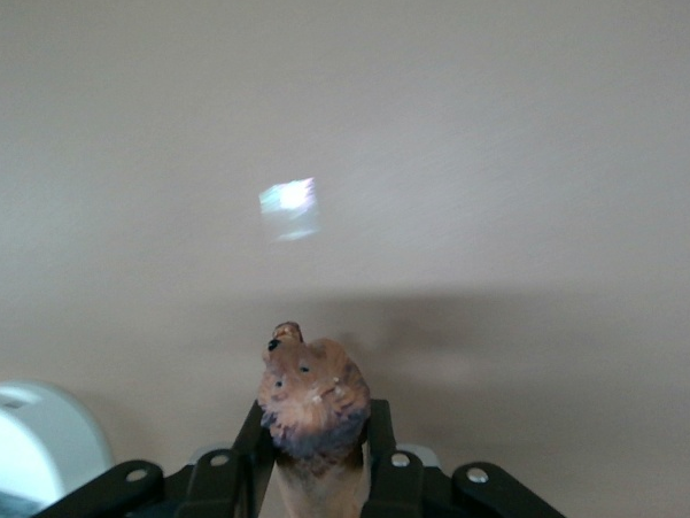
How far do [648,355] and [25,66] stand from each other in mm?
379

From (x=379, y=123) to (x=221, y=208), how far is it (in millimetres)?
98

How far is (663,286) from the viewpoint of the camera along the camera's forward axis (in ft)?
0.709

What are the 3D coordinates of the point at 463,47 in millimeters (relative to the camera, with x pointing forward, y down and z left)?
(226, -108, -61)

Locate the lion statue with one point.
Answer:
[315, 402]

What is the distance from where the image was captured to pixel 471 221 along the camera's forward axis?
228mm

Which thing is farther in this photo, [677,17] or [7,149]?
[7,149]

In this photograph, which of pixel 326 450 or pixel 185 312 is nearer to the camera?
pixel 326 450

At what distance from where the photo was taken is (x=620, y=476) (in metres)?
0.222

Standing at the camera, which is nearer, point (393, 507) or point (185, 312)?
point (393, 507)

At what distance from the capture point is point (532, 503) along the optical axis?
0.098m

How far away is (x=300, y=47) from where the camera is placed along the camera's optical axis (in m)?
0.238

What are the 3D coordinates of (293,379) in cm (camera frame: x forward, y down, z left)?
(13.3, 3.6, 1.5)

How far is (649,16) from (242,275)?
243mm

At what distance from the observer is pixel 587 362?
0.730 feet

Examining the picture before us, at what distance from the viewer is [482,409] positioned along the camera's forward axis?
23.1cm

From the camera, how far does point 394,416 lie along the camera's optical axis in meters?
0.238

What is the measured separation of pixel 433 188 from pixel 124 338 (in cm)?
19.5
